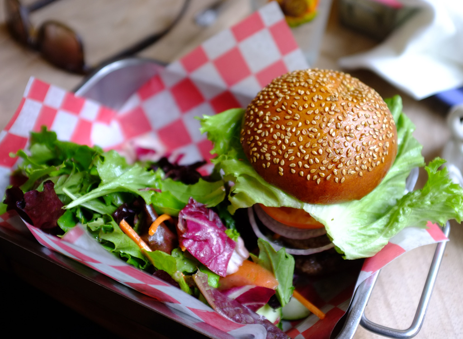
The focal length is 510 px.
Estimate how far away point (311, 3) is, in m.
0.448
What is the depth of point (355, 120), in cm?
30.8
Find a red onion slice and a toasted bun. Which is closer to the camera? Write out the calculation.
Red onion slice: at (279, 246), depth ≈ 35.9 cm
Toasted bun: at (320, 136), depth ≈ 30.4 cm
Comparison: 30.4 < 35.9
Closer: toasted bun
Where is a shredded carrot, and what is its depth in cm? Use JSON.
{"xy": [308, 304], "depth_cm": 33.4}
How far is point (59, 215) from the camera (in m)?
0.321
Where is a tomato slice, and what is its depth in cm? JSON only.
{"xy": [292, 217], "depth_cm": 34.1}
